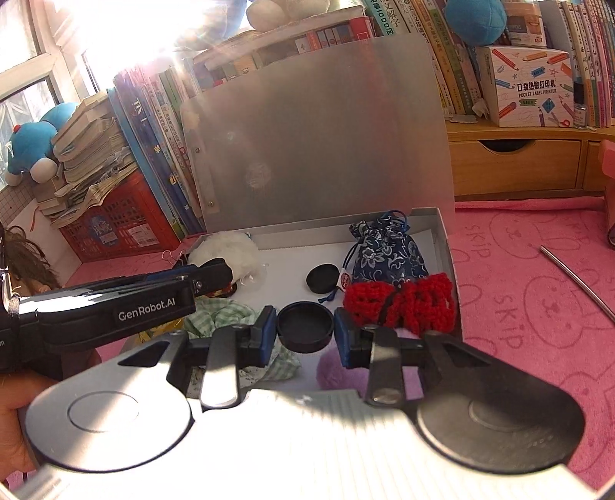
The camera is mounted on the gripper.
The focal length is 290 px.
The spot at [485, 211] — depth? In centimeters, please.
28.7
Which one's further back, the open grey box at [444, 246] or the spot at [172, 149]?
spot at [172, 149]
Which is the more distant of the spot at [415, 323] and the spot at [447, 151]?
spot at [447, 151]
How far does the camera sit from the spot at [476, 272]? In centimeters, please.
22.9
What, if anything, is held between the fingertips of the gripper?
A round black disc-like object
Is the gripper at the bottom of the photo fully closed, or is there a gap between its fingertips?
Partly open, with a gap
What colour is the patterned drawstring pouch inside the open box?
Dark blue and white
